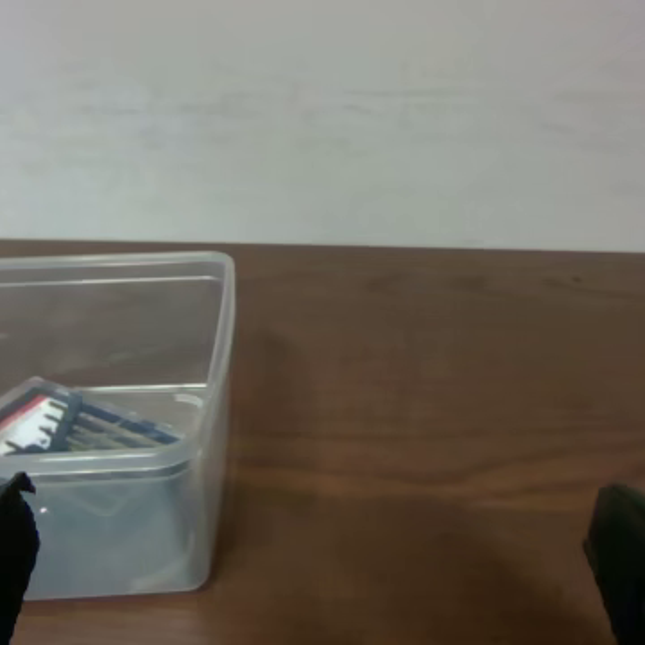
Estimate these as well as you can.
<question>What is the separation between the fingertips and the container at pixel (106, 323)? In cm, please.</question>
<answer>32.3</answer>
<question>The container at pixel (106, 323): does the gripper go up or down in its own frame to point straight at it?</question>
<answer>down</answer>
